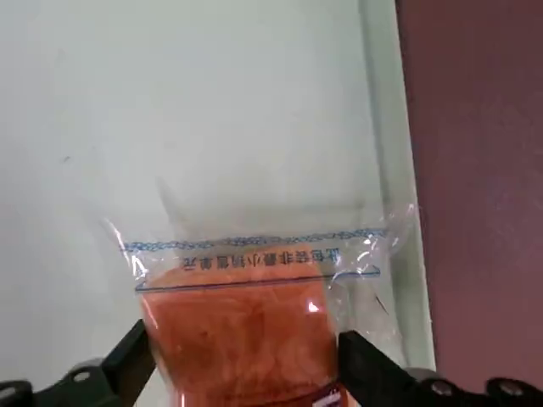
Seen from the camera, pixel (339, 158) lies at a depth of 6 in.
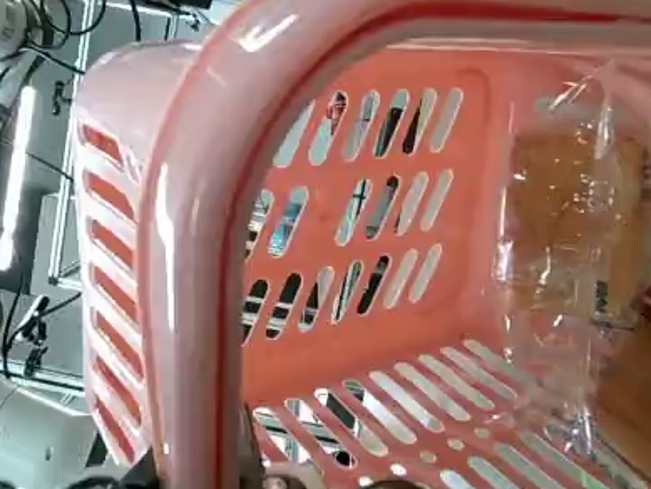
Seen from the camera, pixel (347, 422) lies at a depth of 10 in.
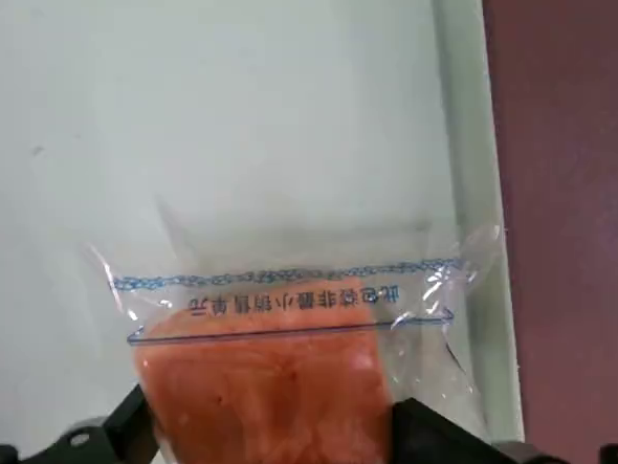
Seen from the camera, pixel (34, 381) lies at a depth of 6 in.
